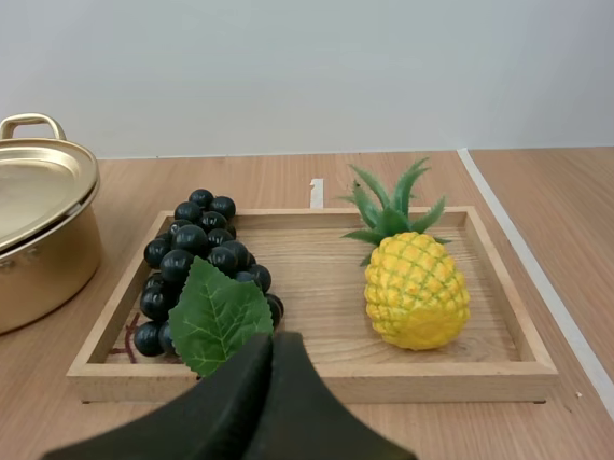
**Say how far the round golden metal pot at pixel [29, 277] is from pixel [198, 422].**
About 259 mm

**Who's farther from the camera here, pixel [263, 17] or the round golden metal pot at pixel [29, 277]?**
Pixel [263, 17]

**From the camera, how far is pixel [275, 89]?**
About 444 mm

**Which is more close to camera, pixel [294, 79] or pixel [419, 380]?**
Pixel [419, 380]

**Pixel [127, 318] is how far from the camera?**
About 278 mm

